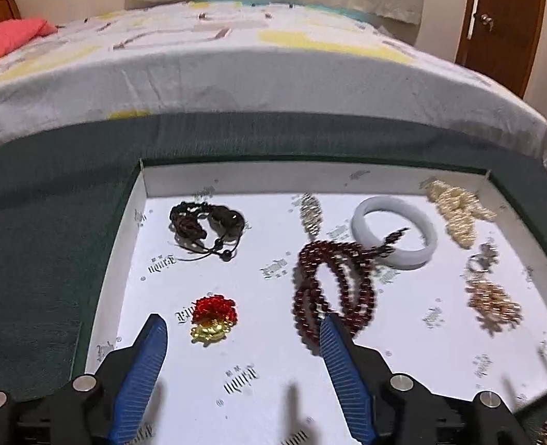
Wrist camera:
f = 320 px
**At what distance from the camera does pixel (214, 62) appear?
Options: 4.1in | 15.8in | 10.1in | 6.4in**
15.8in

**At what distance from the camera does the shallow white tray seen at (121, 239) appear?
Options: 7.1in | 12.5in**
7.1in

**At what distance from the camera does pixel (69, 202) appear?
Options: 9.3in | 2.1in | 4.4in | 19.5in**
9.3in

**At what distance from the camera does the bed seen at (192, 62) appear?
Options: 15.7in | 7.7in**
15.7in

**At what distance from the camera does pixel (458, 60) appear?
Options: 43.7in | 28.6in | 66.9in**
66.9in

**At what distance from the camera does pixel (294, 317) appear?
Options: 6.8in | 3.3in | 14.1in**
6.8in

